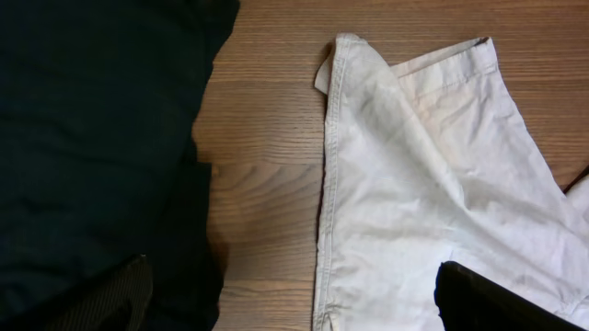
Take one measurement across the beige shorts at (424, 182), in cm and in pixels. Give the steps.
Physical size ≈ 26.1 cm
Opposite edges: (325, 182), (554, 182)
Size in pixels = 554 − 325 = 229 px
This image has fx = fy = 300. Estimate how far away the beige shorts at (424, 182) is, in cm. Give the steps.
Distance from the camera = focal length × physical size / size in pixels = 300 × 26.1 / 229 = 34.2 cm
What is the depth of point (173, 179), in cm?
29.4
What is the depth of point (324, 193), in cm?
32.3
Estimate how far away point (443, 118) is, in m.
0.329
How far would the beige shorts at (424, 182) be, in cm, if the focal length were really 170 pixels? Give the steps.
Distance from the camera = focal length × physical size / size in pixels = 170 × 26.1 / 229 = 19.4 cm
